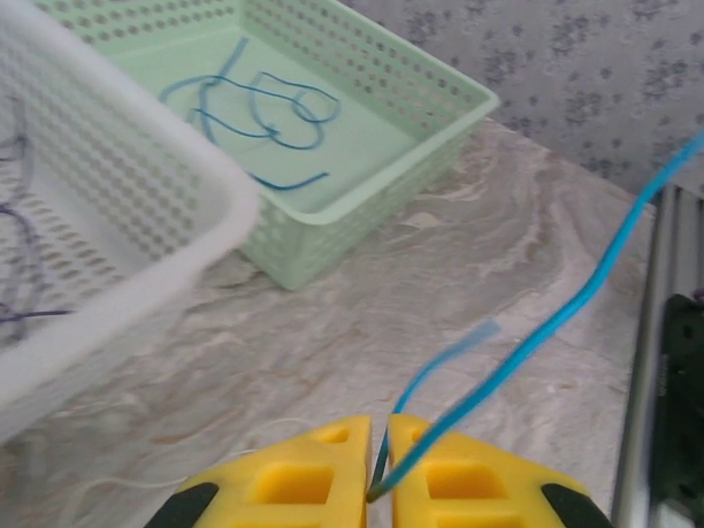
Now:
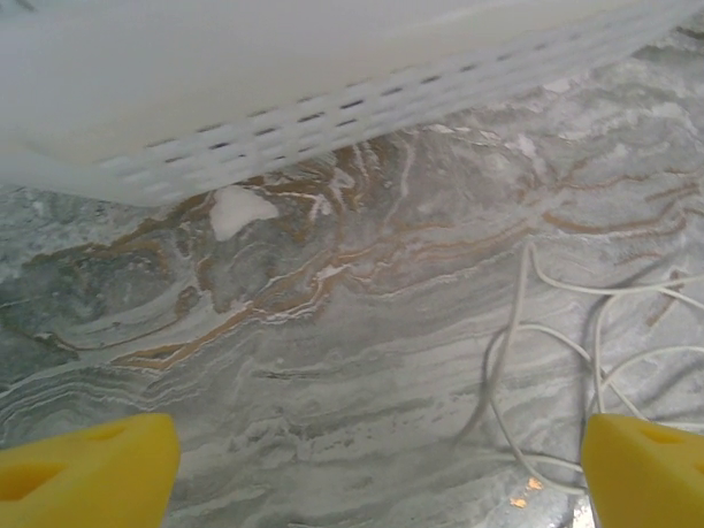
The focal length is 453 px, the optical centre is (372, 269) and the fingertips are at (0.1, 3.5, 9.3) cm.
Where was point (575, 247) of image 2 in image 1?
[180, 450]
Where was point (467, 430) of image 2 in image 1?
out of view
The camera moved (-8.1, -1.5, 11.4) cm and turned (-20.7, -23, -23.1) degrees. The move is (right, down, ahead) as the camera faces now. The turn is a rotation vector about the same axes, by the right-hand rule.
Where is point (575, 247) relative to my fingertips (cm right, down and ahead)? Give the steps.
Match in image 1: (180, 450)
Lens distortion: small
Corrected for the turn = (180, 450) rotated by (20.7, 23, 23.1) degrees = (357, 229)
Shift in x = 357 - 575 = -218 px
Pixels from centre = 357 - 372 = -15 px
Depth = (focal length * move right - pixels from centre * move ahead) / shift = (453 * (-8.1) - (-15) * 11.4) / (-218) = (-3669.3 - (-171)) / (-218) = -3498.3 / (-218) = 16.0 cm
Right of the camera = (x - centre x) * depth / focal length = (575 - 372) * 16.0 / 453 = 7.2 cm
Down from the camera = (y - centre y) * depth / focal length = (247 - 269) * 16.0 / 453 = -0.8 cm
From the fingertips = (right, down, depth) - fingertips = (7.2, -0.8, 16.0) - (0.1, 3.5, 9.3) = (7.1, -4.3, 6.7) cm
Is that point where the fingertips would close? no
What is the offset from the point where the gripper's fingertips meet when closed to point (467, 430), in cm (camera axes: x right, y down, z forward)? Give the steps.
Match in image 1: out of view, so can't triangulate
Depth: about 13.9 cm
Right of the camera = (x - centre x) * depth / focal length = (467 - 372) * 13.9 / 453 = 2.9 cm
Down from the camera = (y - centre y) * depth / focal length = (430 - 269) * 13.9 / 453 = 4.9 cm
From the fingertips = (right, down, depth) - fingertips = (2.9, 4.9, 13.9) - (0.1, 3.5, 9.3) = (2.8, 1.4, 4.6) cm
Is that point where the fingertips would close? no
